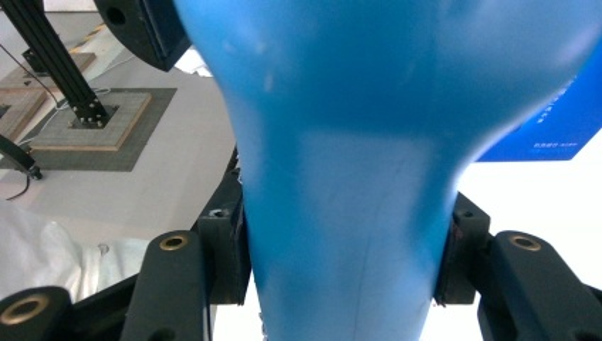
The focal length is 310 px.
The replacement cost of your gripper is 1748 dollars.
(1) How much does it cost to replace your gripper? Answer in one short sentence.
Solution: Replacing my gripper costs 1748 dollars.
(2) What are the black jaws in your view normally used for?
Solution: Gripping and holding objects
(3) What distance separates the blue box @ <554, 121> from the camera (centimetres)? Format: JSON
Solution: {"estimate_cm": 31.4}
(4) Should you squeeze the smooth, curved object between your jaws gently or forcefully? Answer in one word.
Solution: Gently
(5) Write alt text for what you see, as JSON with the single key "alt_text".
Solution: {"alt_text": "A smooth blue object with a narrowed middle between two black gripper jaws, with black posts on a grey floor in the background."}
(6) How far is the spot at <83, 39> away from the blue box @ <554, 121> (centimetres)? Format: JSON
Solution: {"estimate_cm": 269.2}
